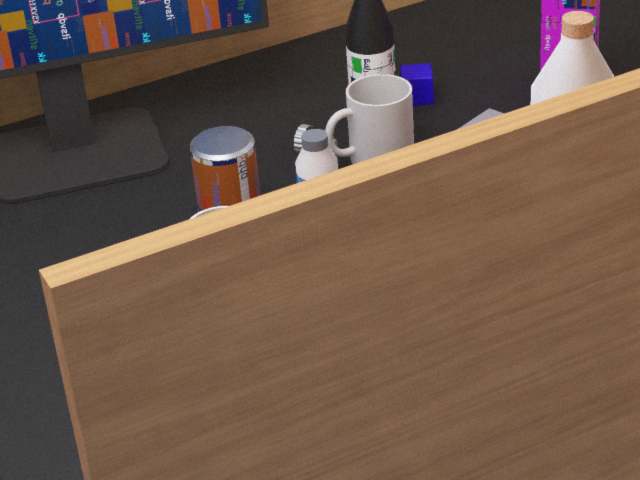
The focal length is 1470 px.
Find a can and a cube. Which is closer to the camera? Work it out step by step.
Can: pixel (224, 167), depth ≈ 165.2 cm
Cube: pixel (419, 82), depth ≈ 191.5 cm
Compare the depths: 165.2 < 191.5
Closer to the camera: can
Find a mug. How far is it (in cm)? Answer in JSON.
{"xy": [375, 117], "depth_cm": 175.9}
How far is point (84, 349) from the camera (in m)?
0.811
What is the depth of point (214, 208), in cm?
159.3
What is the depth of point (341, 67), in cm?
203.8
